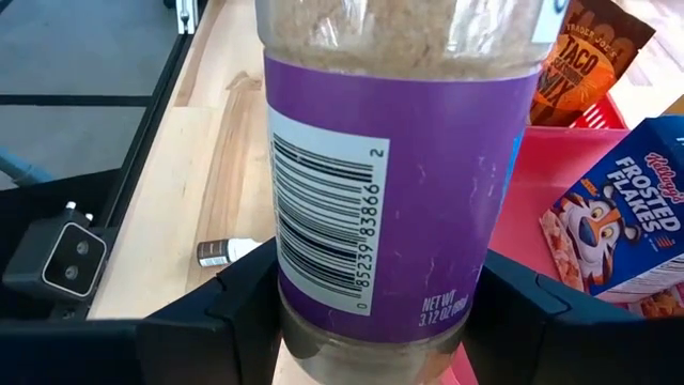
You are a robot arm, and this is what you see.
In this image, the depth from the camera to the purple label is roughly 2.0 inches.
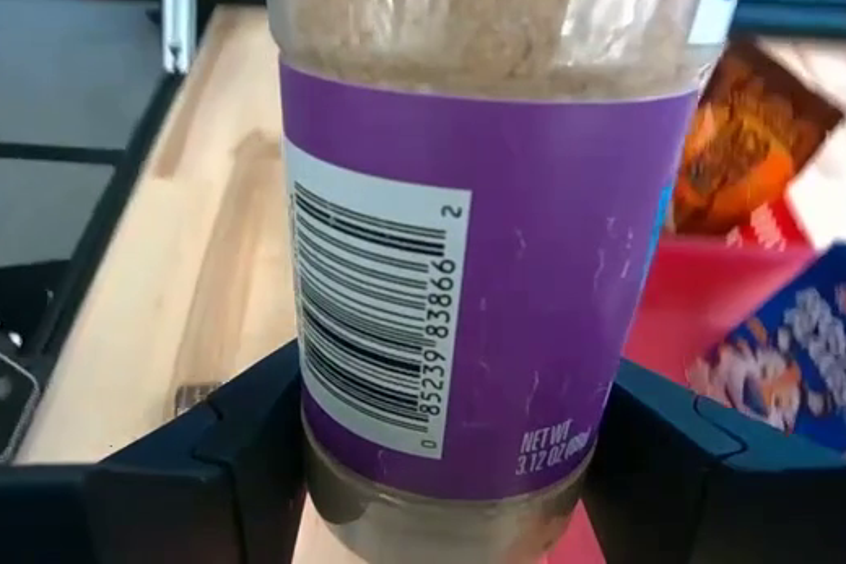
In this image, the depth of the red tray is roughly 11.8 inches.
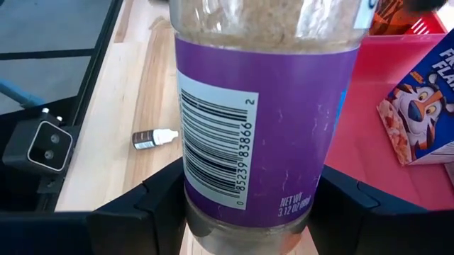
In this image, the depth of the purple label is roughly 2.0 inches.
